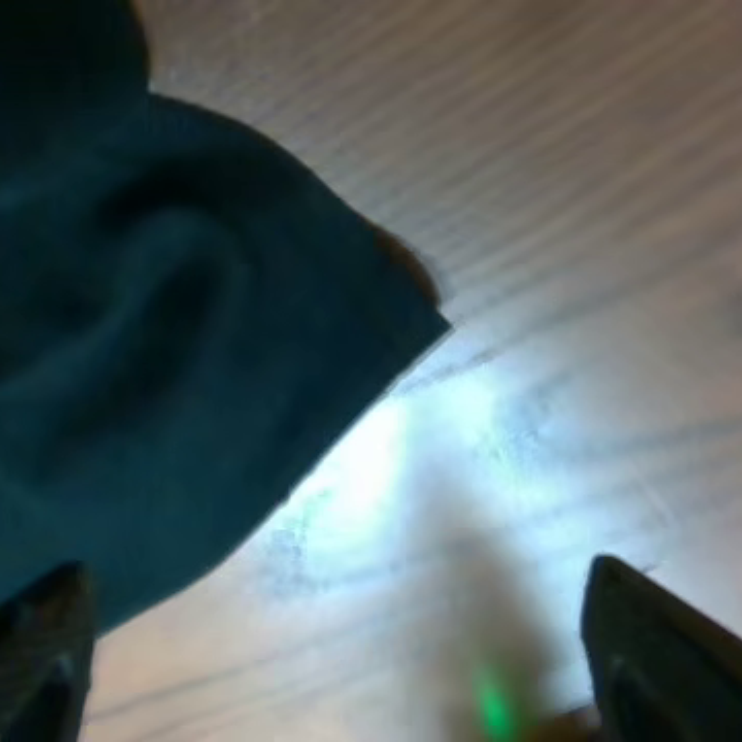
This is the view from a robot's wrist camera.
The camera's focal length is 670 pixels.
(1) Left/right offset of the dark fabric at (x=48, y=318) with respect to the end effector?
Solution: left 7.4 cm
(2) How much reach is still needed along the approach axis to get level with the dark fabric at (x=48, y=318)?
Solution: 9.0 cm
